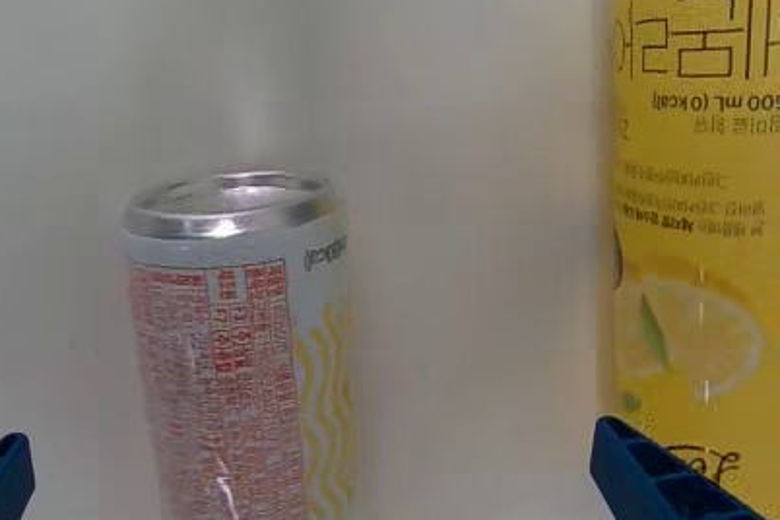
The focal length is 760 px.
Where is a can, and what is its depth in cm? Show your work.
Location: (247, 456)
Endpoints: (155, 460), (355, 446)
Size in the image = sqrt((355 - 155)**2 + (460 - 446)**2) = 200 px
True size ~ 4.7 cm
Distance = focal length * true size / size in the image = 760 * 4.7 / 200 = 17.9 cm
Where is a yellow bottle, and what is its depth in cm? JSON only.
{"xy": [697, 208], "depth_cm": 18.9}
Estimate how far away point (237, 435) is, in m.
0.164
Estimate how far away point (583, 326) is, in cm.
24.7
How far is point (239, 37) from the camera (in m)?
0.195
